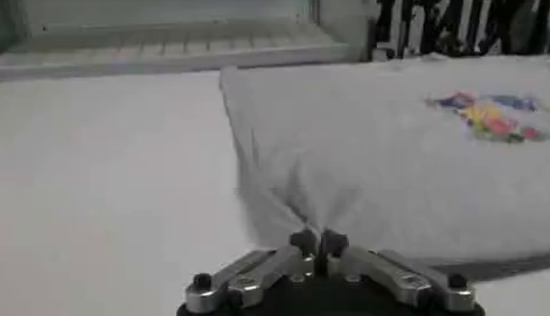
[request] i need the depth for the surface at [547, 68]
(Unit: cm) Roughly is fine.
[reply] 62 cm
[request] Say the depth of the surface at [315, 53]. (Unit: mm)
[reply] 1002 mm
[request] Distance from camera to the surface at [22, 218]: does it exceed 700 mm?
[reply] No
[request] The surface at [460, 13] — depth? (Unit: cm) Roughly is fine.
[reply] 117 cm
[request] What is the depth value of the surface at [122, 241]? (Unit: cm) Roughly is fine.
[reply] 29 cm
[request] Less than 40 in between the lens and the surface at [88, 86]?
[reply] Yes
